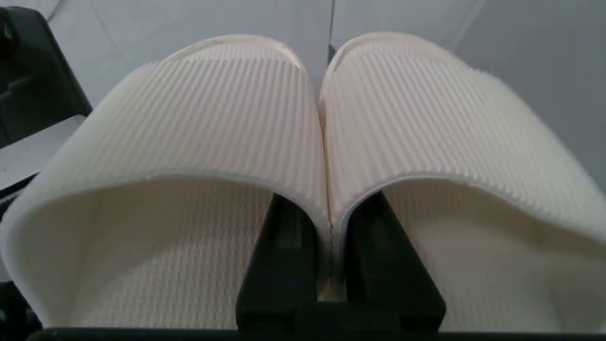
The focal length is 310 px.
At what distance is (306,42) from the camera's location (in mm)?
862

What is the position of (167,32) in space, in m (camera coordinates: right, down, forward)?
(-0.397, -0.407, 0.907)

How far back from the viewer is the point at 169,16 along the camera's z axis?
0.922 meters

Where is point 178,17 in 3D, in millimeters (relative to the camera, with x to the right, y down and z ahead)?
(-367, -457, 916)

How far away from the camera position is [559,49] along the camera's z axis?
15.07 inches

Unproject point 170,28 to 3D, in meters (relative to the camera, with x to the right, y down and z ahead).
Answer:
(-0.386, -0.419, 0.909)

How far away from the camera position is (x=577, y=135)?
1.190 ft

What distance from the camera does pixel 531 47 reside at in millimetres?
387

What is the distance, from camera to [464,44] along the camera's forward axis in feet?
1.312

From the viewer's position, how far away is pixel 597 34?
1.236 ft

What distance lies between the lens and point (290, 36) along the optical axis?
869mm

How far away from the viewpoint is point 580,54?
378 mm
